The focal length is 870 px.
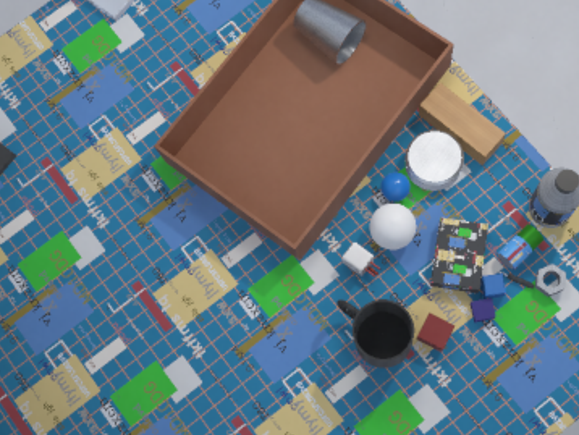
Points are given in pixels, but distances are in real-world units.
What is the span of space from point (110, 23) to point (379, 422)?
0.757 metres

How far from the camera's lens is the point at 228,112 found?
4.453 ft

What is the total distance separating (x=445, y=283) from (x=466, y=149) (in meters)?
0.208

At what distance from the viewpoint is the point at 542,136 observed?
200.1 centimetres

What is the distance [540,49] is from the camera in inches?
81.00

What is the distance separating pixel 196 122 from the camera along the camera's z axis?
52.68 inches

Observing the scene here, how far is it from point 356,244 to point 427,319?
0.146 metres

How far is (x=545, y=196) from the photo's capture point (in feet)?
3.842

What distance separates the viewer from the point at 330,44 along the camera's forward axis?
1300 millimetres

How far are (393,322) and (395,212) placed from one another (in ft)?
0.520

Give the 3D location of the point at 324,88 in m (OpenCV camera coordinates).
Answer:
(0.054, -0.199, 1.351)

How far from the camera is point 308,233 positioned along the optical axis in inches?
48.13

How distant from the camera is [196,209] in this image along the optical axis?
1325mm

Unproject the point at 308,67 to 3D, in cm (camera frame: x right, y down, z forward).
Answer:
(2.9, -23.3, 136.3)
